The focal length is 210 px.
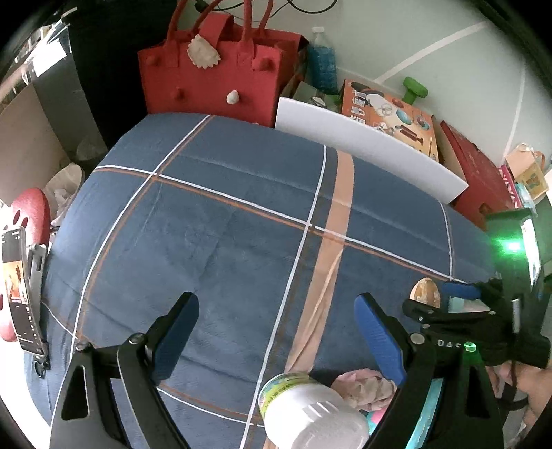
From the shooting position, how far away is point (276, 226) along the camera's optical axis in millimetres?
228

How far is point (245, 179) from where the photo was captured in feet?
0.82

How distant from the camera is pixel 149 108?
0.34 m

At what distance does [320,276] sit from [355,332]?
71 millimetres

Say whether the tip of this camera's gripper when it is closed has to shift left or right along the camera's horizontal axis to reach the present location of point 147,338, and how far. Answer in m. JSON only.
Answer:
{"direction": "left", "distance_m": 0.052}

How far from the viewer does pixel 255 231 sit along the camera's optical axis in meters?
0.22

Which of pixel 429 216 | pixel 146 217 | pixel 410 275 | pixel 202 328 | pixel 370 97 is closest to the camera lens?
pixel 202 328

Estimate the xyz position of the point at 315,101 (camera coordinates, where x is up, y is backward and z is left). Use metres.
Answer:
(0.252, -0.329, -0.075)

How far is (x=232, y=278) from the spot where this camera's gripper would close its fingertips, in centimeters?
7.9

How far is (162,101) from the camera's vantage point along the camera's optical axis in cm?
33.0

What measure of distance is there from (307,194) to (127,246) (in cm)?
21.7

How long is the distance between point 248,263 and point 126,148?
27.1 cm

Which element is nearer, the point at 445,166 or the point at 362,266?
the point at 362,266

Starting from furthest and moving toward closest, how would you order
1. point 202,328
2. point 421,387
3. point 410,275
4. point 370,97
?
point 370,97 > point 410,275 > point 202,328 > point 421,387

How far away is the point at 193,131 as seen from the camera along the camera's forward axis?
28.1 centimetres

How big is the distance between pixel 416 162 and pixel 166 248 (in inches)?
16.22

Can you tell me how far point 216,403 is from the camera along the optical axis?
5.79 inches

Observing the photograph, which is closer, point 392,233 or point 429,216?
point 392,233

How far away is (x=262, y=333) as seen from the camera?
181 mm

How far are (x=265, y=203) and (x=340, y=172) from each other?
0.412ft

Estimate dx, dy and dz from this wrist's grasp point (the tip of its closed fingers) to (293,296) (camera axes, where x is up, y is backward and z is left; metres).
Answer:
(-0.023, -0.069, -0.018)

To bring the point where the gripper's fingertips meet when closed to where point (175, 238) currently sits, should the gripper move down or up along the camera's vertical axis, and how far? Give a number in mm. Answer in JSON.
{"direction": "up", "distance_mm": 34}

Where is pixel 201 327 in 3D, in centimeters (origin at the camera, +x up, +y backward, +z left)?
(-8.3, -17.5, 6.7)

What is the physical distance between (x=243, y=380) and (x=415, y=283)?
22.9 cm

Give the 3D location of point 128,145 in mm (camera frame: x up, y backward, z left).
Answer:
(147, -257, 236)

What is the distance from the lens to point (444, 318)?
0.415ft
